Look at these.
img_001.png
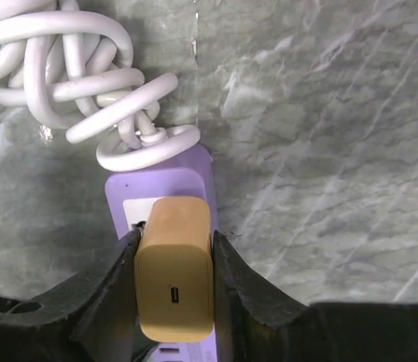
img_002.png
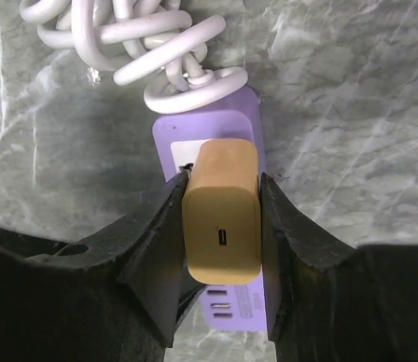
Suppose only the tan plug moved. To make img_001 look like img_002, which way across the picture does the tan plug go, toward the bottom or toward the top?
toward the top
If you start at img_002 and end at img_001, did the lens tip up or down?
up
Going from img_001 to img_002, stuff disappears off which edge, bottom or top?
top
